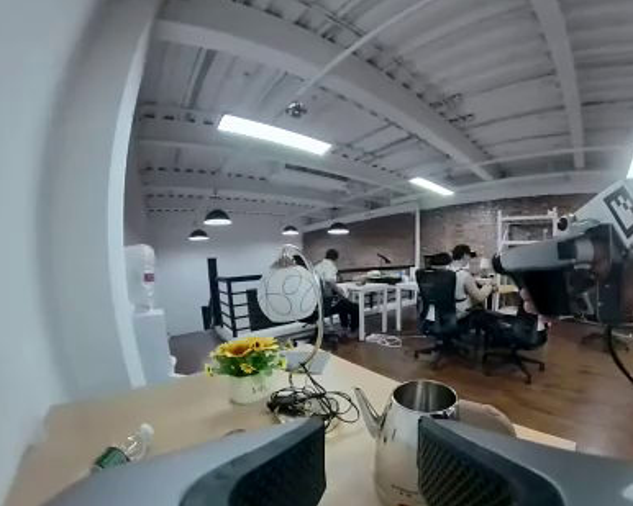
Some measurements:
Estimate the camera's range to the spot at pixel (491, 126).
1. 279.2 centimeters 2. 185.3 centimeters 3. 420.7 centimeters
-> 1
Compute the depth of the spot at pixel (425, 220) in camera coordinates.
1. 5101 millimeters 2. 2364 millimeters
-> 1
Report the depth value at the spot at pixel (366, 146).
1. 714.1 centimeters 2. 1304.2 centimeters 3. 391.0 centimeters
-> 3
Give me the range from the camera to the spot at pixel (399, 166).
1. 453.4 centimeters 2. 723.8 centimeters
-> 1
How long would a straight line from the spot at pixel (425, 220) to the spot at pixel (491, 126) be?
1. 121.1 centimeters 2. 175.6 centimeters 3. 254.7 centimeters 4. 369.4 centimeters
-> 3
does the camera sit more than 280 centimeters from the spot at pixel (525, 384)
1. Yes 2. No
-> 2
